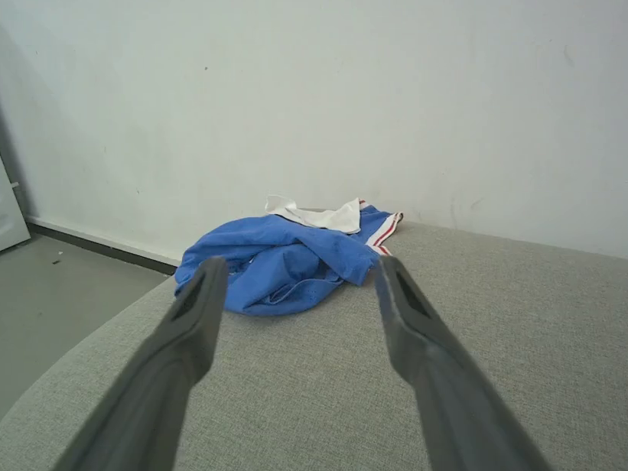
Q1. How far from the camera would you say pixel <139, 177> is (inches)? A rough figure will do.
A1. 41 inches.

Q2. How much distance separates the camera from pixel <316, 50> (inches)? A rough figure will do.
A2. 26 inches.

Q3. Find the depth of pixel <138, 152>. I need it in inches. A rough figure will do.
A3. 39 inches.

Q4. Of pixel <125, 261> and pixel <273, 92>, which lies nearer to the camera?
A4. Pixel <273, 92>.

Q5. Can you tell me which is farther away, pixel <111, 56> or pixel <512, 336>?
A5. Pixel <111, 56>.

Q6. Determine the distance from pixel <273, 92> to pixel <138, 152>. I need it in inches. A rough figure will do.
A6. 18 inches.

